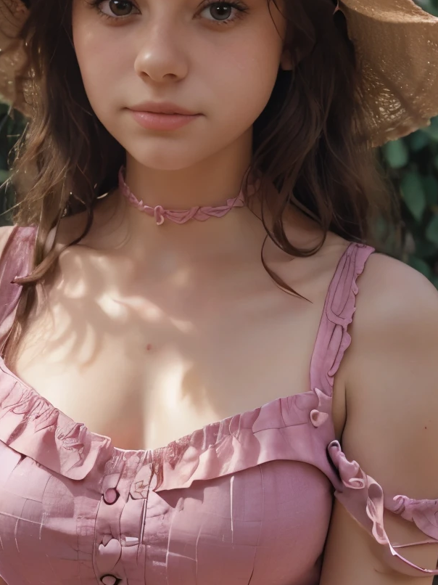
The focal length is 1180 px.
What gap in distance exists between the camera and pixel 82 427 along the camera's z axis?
140cm

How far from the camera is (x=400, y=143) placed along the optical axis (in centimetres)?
291

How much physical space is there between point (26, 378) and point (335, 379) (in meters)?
0.39

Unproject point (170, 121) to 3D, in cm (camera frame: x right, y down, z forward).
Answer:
(-6, -20, 135)

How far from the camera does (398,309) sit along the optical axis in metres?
1.44

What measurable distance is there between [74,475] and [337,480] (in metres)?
0.30

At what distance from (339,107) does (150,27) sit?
38cm

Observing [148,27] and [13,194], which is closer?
[148,27]

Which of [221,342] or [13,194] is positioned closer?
[221,342]

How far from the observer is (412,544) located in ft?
4.56

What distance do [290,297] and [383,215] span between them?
0.85m

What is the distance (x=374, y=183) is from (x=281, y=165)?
17cm

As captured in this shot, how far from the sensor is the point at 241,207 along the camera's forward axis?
62.3 inches

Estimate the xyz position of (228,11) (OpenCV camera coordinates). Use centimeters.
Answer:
(1, -33, 137)

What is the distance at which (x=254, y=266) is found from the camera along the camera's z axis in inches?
60.8

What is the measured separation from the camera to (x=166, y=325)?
1.51 meters

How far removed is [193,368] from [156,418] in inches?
3.0

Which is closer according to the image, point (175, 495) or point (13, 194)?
point (175, 495)

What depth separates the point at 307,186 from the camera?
1.63 meters

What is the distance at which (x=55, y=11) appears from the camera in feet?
5.18

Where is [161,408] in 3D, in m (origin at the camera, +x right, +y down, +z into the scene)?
(-0.07, 0.14, 1.43)
